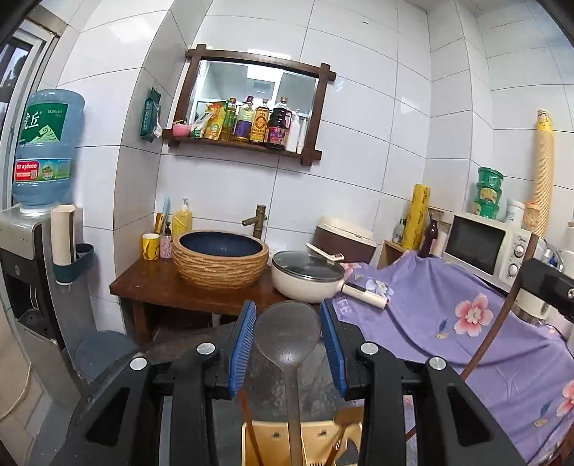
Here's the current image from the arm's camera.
camera depth of point <424, 86>: 110.4 centimetres
deeper of point <465, 265> and point <176, 184>: point <176, 184>
distance from camera to point <161, 394>: 5.9 centimetres
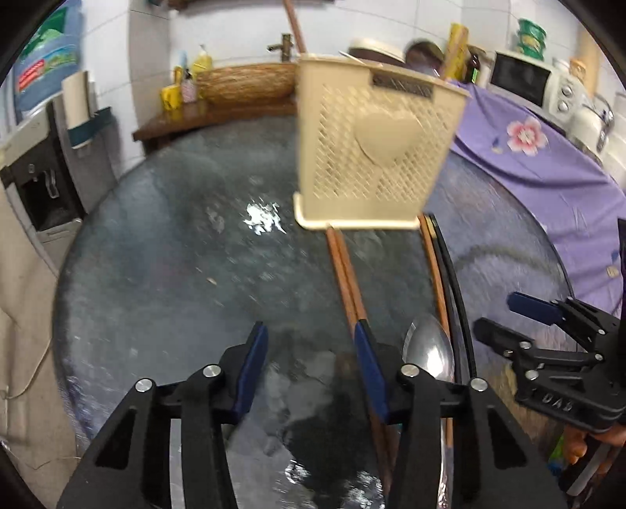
camera depth of point <505, 237>: 26.0 centimetres
deeper of point <338, 341> and point <125, 168>: point <125, 168>
distance from camera to point <365, 178>: 19.4 centimetres
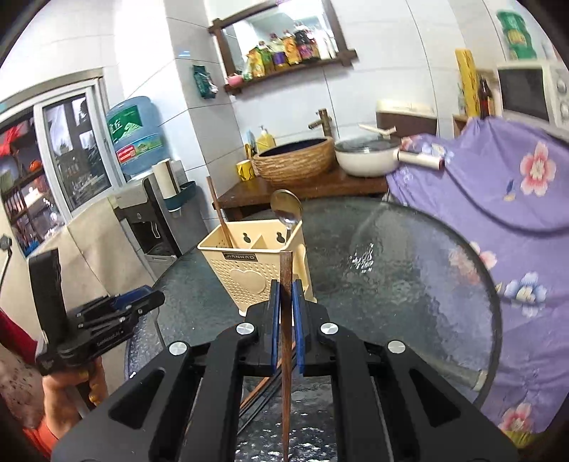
camera depth of point <176, 121>: 90.4 centimetres
deeper of point <227, 75> and point <157, 85>: point <227, 75>
distance from camera to point <122, 218>: 97.9 centimetres
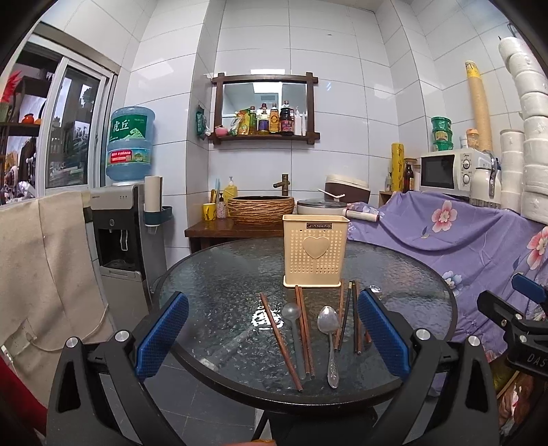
camera depth of point <325, 108>: 132.9 centimetres
distance from camera to point <409, 187>: 112.3 centimetres
